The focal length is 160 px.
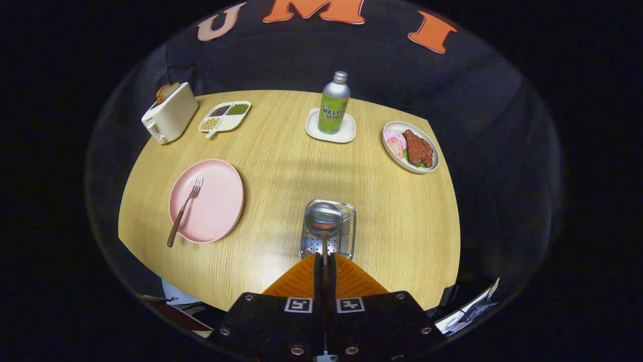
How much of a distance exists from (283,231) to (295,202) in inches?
2.79

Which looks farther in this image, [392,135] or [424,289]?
[392,135]

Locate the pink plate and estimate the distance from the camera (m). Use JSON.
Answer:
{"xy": [216, 206], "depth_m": 0.293}

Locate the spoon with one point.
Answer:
(323,222)

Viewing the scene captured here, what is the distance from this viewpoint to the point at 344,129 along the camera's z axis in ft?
1.42

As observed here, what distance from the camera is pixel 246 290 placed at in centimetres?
23.0

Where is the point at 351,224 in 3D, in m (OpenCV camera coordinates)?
(0.052, 0.085, 0.318)

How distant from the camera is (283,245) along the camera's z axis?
0.938 feet

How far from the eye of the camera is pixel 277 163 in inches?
14.28

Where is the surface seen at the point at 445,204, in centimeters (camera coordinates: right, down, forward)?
(34.0, 5.5, 37.5)

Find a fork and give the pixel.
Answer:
(184, 210)

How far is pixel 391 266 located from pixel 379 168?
0.877 ft

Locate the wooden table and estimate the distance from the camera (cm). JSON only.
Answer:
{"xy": [281, 166], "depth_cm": 36.1}

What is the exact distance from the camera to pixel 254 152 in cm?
36.9

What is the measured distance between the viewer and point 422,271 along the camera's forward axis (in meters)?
0.28

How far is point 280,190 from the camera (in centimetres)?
33.4

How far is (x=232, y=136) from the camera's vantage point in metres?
0.38

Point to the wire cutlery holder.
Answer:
(347, 235)

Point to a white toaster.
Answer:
[170,118]

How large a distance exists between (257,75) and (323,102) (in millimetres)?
484

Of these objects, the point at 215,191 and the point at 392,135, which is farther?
the point at 392,135

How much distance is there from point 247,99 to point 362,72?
44.8cm

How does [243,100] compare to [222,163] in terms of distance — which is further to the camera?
[243,100]
